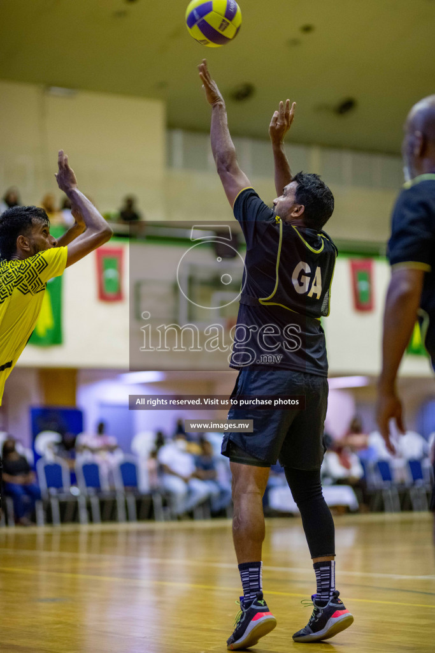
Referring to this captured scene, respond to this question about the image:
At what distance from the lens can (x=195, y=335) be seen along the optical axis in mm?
16156

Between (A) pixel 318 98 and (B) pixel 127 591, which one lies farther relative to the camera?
(A) pixel 318 98

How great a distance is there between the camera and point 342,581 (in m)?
5.43

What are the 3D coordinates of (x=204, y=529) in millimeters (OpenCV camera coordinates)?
(-212, 3215, 12336)

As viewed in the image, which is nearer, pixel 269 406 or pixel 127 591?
pixel 269 406

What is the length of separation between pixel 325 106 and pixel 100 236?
1839 cm

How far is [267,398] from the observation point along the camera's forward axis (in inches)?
127

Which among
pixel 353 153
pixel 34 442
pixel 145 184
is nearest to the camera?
pixel 34 442

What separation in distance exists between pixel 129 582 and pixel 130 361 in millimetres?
11749

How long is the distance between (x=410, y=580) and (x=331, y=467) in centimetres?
1081

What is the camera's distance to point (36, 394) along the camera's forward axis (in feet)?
58.7

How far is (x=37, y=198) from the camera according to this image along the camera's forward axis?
16750 mm

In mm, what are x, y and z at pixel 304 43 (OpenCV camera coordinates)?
(1970, -6393, 17578)

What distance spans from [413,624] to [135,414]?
57.2 feet

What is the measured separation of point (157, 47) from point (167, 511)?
401 inches

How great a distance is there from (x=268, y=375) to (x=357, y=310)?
14450 millimetres

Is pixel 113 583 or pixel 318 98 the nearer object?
pixel 113 583

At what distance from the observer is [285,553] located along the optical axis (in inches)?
302

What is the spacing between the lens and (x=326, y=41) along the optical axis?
17531mm

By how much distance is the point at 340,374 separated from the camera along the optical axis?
18.0 m

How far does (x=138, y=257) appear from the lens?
15.2 metres

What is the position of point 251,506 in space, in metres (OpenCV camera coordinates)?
(0.14, 0.73, 3.16)

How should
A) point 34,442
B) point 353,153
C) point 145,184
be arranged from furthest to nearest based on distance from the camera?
point 353,153, point 145,184, point 34,442
